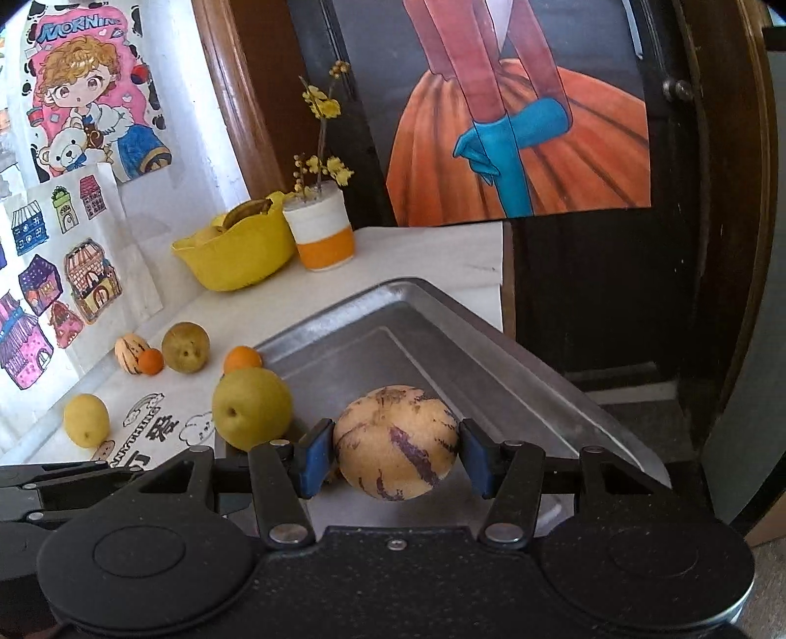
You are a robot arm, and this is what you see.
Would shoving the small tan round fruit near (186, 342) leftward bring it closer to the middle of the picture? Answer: no
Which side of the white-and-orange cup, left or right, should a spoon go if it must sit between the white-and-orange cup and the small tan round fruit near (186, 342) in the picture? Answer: left
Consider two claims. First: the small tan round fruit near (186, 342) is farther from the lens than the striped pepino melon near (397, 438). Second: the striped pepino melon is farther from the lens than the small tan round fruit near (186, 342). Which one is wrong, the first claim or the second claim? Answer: the second claim
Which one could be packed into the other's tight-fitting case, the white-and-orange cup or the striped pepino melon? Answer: the striped pepino melon
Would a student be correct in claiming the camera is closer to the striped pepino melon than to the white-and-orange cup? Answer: yes
